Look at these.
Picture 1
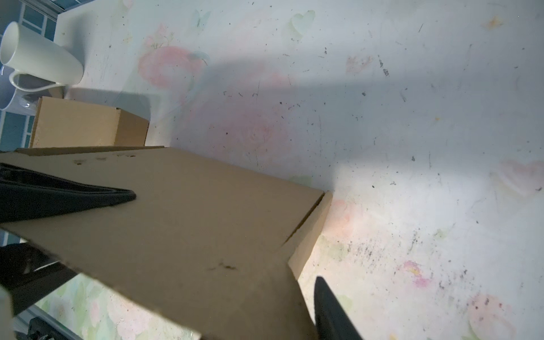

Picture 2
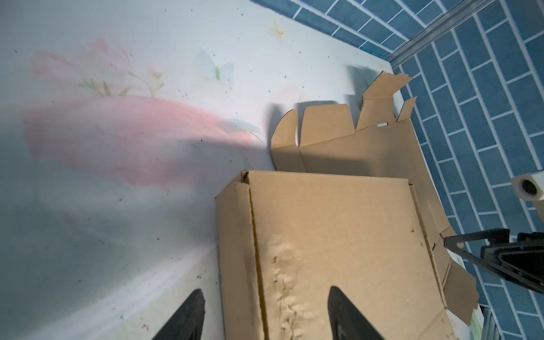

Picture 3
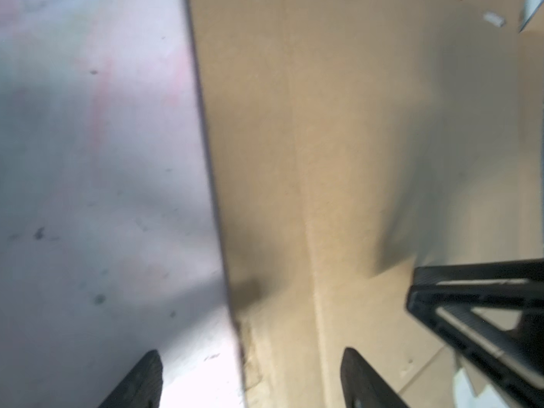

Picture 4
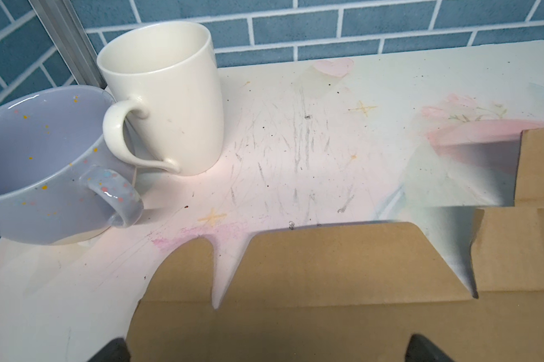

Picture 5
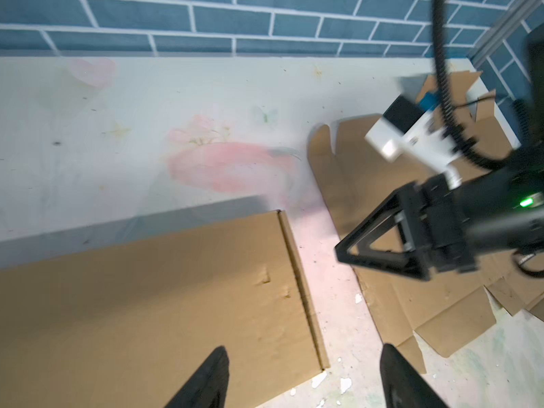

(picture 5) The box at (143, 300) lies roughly 17.0 centimeters from the fingertips.
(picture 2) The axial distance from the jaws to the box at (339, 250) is 6.2 centimeters.
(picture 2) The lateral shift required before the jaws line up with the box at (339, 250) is 6.6 centimeters to the right.
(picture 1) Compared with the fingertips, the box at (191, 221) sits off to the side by 5.9 centimeters to the left.
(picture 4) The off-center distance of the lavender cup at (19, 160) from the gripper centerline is 19.9 centimeters to the left.
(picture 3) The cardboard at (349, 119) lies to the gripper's right.
